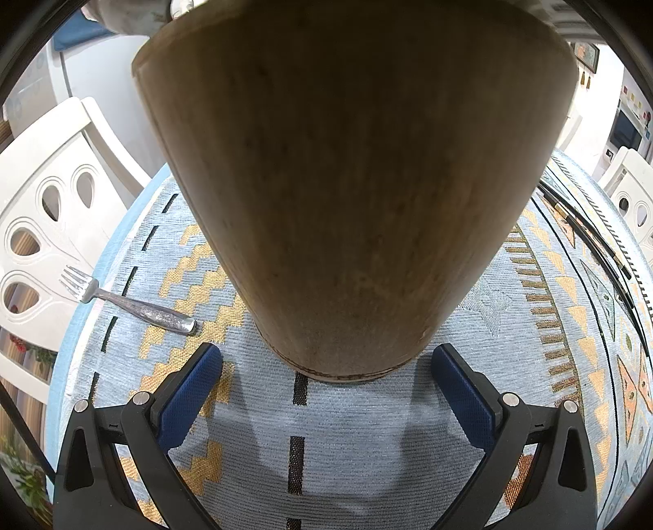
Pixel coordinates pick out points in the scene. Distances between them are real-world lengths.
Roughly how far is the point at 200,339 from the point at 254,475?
73mm

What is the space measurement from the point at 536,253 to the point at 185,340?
0.25 meters

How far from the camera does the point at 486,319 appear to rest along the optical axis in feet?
0.39

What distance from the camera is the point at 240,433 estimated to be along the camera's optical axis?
89mm

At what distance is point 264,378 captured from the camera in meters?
0.10

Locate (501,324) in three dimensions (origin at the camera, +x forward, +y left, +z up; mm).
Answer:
(117, -103, -30)

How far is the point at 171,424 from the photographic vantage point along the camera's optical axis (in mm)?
60

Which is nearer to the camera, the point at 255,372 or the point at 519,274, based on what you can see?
the point at 255,372

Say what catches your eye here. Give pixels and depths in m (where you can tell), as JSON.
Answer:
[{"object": "tall wooden utensil holder", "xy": [346, 182]}, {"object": "patterned blue cloth", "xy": [367, 427], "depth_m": 0.091}, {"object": "silver fork", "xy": [126, 301], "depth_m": 0.125}]

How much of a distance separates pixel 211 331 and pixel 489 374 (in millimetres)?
146

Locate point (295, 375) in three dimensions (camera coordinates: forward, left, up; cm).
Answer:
(10.7, 1.3, -4.6)

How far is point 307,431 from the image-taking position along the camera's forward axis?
3.58 inches

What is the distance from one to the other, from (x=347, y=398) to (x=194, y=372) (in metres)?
0.07

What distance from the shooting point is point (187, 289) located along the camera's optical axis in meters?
0.13

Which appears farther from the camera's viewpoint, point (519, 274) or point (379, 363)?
point (519, 274)

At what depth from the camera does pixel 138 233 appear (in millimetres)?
163

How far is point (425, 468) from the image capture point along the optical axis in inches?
3.04

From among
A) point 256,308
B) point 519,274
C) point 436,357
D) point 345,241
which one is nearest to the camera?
point 345,241
